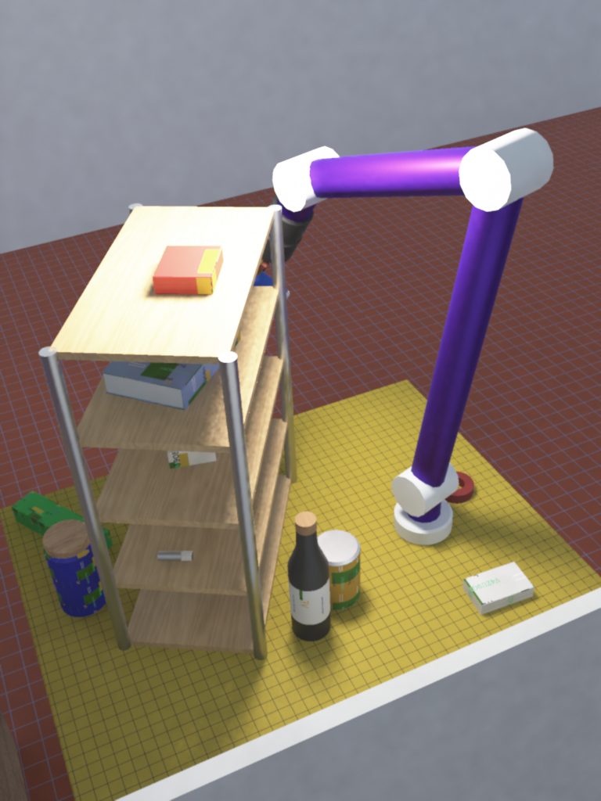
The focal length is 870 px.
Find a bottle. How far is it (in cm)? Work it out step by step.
Position in the image: (308, 582)
Opposite edges: (288, 577), (328, 575)
Apparent size = √((328 − 288)² + (577 − 575)²) = 40 px
Real size ≈ 5.9 cm
Distance = focal length × real size ÷ apparent size = 870 × 5.9 ÷ 40 = 128.3 cm
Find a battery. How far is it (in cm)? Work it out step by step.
Position in the image: (175, 555)
Opposite edges: (157, 555), (192, 555)
Apparent size = 192 − 157 = 35 px
Real size ≈ 5.1 cm
Distance = focal length × real size ÷ apparent size = 870 × 5.1 ÷ 35 = 126.8 cm
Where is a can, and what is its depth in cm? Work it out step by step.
Position in the image: (342, 567)
Opposite edges: (336, 531), (350, 605)
Apparent size = √((350 − 336)² + (605 − 531)²) = 75 px
Real size ≈ 12.1 cm
Distance = focal length × real size ÷ apparent size = 870 × 12.1 ÷ 75 = 140.4 cm
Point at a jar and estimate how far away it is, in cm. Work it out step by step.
Position in the image: (73, 568)
Opposite edges: (59, 522), (85, 616)
Apparent size = √((85 − 59)² + (616 − 522)²) = 98 px
Real size ≈ 15.9 cm
Distance = focal length × real size ÷ apparent size = 870 × 15.9 ÷ 98 = 141.2 cm
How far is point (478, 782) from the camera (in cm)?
96.5
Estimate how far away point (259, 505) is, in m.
1.356
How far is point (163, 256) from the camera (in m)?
1.124
